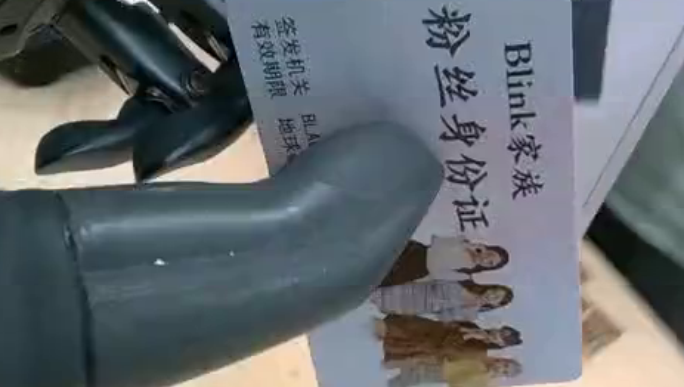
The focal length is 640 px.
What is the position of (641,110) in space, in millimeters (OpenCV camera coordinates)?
(223, -62, 459)

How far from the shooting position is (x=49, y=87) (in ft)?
1.55

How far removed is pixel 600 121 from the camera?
0.46 metres

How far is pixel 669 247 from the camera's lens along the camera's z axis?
1.745ft

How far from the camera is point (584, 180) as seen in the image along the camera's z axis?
1.599ft

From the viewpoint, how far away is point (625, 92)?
445 millimetres

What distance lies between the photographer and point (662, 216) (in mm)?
533

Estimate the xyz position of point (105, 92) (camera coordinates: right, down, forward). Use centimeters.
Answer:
(-17.7, -7.7, 49.0)

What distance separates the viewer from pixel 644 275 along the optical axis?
0.55 metres

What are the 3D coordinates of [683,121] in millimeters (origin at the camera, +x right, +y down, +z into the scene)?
(284, -59, 512)

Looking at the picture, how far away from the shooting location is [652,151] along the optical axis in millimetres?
532

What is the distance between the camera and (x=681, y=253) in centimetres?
52.7
